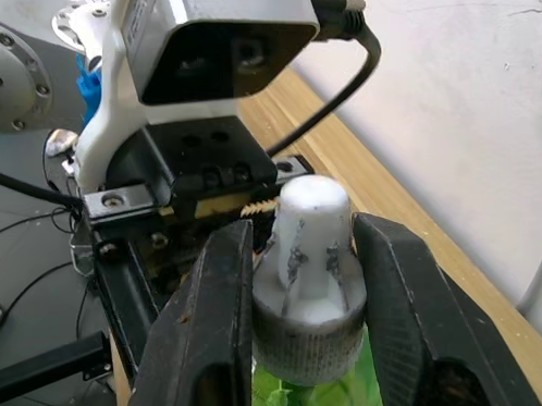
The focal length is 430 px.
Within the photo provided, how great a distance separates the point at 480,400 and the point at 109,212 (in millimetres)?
100

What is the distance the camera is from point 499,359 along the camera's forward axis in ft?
0.20

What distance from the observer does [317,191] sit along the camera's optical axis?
0.277ft

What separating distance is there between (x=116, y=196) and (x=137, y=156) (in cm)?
1.4

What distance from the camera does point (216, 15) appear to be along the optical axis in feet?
0.28

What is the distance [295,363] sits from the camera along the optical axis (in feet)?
0.29

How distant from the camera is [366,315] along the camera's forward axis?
0.09 meters

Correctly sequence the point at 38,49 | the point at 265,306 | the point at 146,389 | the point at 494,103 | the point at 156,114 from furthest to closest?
the point at 494,103
the point at 38,49
the point at 156,114
the point at 265,306
the point at 146,389

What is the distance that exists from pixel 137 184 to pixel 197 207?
0.02 meters

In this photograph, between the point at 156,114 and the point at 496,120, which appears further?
the point at 496,120

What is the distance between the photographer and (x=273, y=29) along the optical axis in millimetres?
94

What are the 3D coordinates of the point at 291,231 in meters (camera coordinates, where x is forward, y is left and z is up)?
(0.084, -0.004, -0.006)

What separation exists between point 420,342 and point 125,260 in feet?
0.28

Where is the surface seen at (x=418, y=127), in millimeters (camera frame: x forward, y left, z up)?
(463, -163, 82)

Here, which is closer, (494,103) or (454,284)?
(454,284)

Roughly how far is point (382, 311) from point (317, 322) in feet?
0.04

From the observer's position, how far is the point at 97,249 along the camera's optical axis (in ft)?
0.39

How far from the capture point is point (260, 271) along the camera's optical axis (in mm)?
90

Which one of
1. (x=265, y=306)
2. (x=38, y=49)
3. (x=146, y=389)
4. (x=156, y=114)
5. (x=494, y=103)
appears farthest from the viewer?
(x=494, y=103)

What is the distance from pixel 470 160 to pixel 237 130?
0.33 metres

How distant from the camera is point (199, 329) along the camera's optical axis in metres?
0.07

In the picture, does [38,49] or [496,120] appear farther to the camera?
[496,120]

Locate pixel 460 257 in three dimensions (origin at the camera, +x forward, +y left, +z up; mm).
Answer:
(348, -156, -45)
